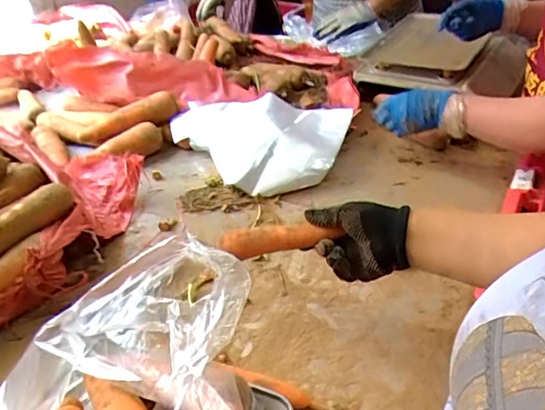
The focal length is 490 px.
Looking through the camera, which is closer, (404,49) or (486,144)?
(486,144)

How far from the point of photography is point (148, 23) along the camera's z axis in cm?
160.8

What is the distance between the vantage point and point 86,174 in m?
0.940

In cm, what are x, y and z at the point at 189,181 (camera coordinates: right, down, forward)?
(-16.7, -4.6, 98.0)

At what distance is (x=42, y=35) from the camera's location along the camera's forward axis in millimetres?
1691

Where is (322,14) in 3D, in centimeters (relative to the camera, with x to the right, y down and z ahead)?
(14.8, -57.0, 145.0)

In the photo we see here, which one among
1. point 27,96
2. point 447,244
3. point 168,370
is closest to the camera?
point 168,370

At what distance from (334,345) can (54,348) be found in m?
0.358

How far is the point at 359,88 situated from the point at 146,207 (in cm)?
58.1

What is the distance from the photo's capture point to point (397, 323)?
2.086 feet

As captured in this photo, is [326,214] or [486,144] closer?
[326,214]

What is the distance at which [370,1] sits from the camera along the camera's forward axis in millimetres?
1355

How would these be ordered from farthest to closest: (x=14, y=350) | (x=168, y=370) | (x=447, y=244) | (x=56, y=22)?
(x=56, y=22) > (x=14, y=350) > (x=447, y=244) > (x=168, y=370)

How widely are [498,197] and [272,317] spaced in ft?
1.517

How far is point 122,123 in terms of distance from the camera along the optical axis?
42.94 inches

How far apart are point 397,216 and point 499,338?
287mm

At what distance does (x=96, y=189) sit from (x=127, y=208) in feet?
0.255

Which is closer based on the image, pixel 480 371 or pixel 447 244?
pixel 480 371

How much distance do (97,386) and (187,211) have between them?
1.652 feet

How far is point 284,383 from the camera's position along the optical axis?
574mm

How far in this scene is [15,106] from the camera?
139.0 centimetres

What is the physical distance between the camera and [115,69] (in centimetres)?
114.3

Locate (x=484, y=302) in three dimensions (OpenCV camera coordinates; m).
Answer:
(0.129, 0.059, 0.294)
